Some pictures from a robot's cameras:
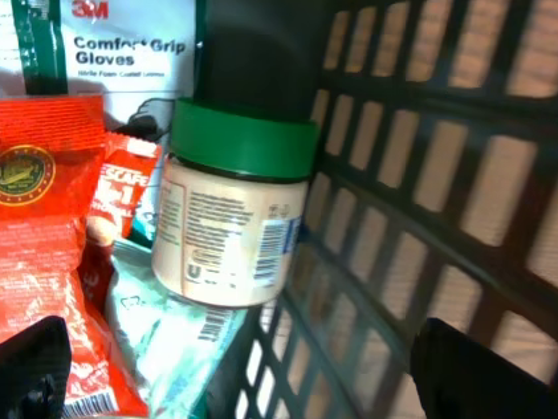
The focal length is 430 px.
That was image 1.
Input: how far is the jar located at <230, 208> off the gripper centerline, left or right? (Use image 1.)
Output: left 3 millimeters
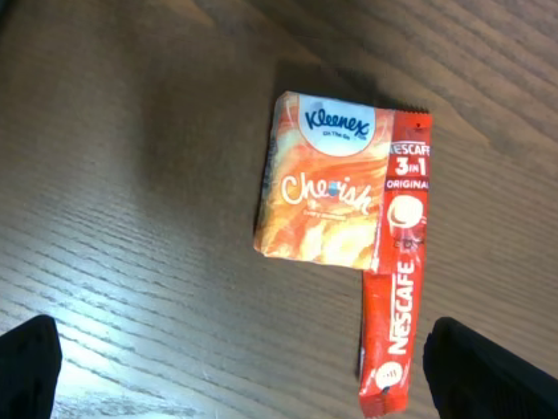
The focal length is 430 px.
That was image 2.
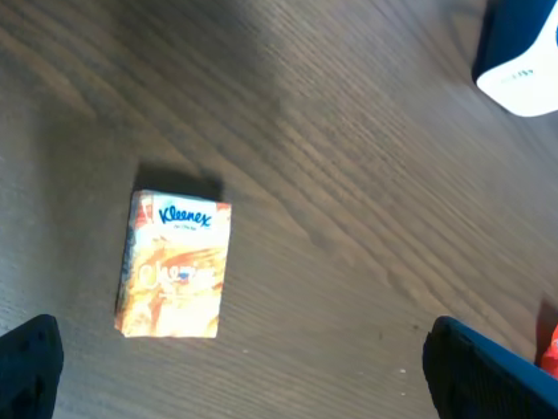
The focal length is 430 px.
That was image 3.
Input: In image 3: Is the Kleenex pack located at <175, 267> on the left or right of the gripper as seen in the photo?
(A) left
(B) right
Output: A
